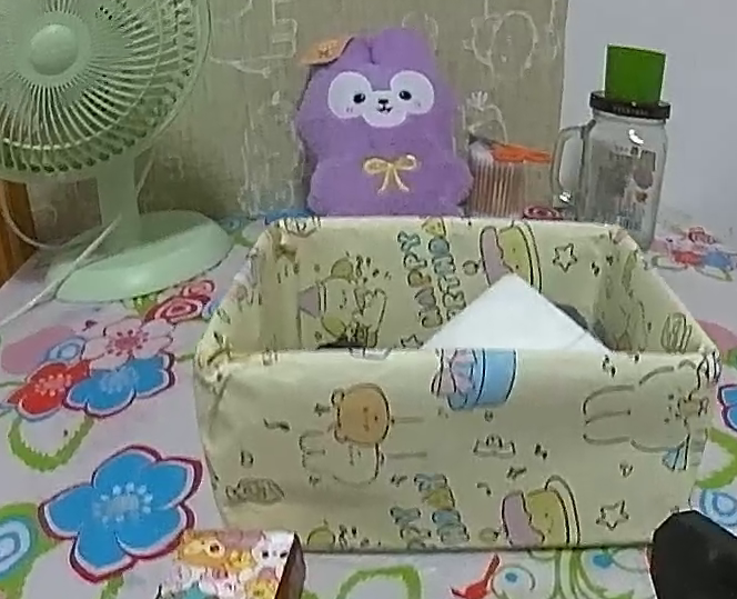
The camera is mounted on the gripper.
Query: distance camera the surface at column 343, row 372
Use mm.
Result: Its depth is about 229 millimeters.
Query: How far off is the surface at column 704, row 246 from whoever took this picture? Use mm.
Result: Maybe 617 millimeters.
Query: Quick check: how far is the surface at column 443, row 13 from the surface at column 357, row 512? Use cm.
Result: roughly 52.9 centimeters
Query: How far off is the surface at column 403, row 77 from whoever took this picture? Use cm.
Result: I'd estimate 59.0 centimeters.
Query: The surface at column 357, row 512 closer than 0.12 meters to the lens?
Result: no
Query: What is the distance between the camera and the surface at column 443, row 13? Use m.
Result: It's about 0.631 meters away.
